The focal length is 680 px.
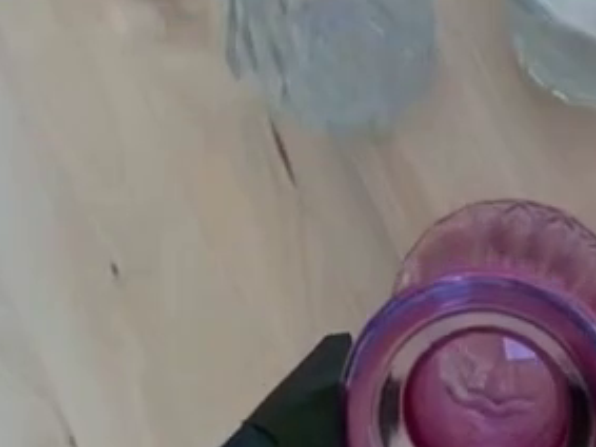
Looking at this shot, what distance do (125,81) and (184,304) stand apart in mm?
96

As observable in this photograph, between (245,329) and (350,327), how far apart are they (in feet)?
0.14

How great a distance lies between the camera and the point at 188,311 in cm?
28.7

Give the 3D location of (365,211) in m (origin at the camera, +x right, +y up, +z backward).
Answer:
(0.027, 0.004, -0.266)

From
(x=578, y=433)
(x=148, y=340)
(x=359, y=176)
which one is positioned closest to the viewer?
(x=578, y=433)

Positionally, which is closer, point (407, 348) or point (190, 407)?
point (407, 348)

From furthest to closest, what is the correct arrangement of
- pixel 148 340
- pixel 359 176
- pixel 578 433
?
pixel 148 340
pixel 359 176
pixel 578 433

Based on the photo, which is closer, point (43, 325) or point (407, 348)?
point (407, 348)

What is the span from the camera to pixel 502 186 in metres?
0.25

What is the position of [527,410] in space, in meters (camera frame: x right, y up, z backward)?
(0.027, -0.022, -0.076)

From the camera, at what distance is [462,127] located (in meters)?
0.26

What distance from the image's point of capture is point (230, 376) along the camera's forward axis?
0.28m

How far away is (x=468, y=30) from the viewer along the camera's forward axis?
0.26 metres

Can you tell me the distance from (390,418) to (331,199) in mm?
194

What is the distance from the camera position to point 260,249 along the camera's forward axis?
279 mm

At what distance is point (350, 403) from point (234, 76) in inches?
8.79

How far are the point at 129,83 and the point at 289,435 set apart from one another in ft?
0.82

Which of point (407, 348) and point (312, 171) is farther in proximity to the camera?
point (312, 171)

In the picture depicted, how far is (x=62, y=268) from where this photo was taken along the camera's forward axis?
0.999 ft

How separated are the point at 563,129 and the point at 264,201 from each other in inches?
4.69

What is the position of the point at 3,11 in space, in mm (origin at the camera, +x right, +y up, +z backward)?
(-124, 90, -318)

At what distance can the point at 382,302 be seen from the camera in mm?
263

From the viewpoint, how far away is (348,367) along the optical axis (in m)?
0.08
